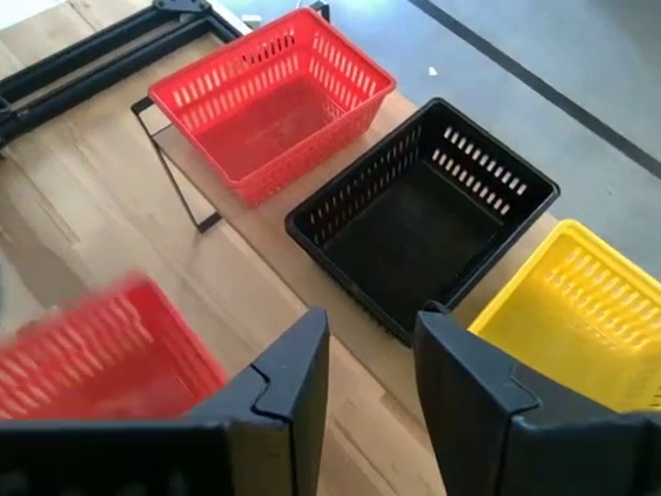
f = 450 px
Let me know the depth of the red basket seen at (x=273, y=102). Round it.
0.41 m

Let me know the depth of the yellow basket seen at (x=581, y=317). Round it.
0.32 m

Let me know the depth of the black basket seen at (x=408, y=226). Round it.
0.35 m

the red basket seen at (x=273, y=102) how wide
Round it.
0.16 m

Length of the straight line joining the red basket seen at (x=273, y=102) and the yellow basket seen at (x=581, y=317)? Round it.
0.31 m

